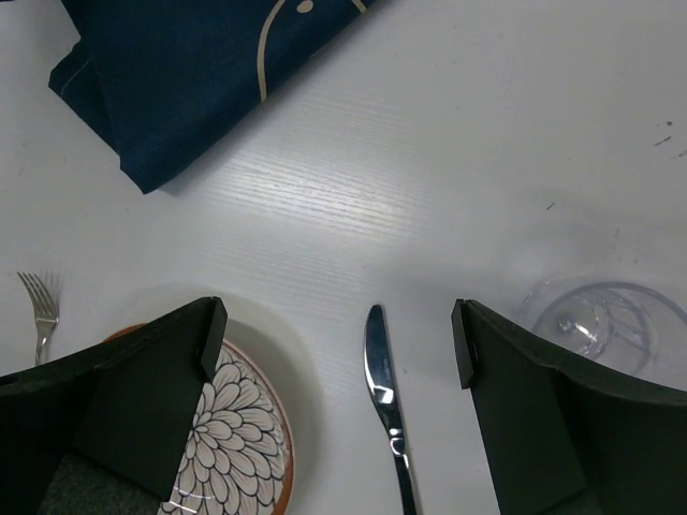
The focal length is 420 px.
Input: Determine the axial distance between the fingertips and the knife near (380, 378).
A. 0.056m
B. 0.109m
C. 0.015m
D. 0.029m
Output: A. 0.056m
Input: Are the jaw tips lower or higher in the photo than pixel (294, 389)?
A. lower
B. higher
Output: B. higher
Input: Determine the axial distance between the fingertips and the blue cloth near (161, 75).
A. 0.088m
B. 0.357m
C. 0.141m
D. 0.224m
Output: D. 0.224m
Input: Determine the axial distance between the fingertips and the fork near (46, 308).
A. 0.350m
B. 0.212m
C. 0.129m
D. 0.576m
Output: C. 0.129m
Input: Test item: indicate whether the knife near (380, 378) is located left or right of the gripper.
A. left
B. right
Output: B. right
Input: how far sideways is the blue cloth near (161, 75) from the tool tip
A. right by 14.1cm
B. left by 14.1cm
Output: B. left by 14.1cm
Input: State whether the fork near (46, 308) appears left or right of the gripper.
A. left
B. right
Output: A. left
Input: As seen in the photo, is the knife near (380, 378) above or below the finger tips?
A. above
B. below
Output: B. below
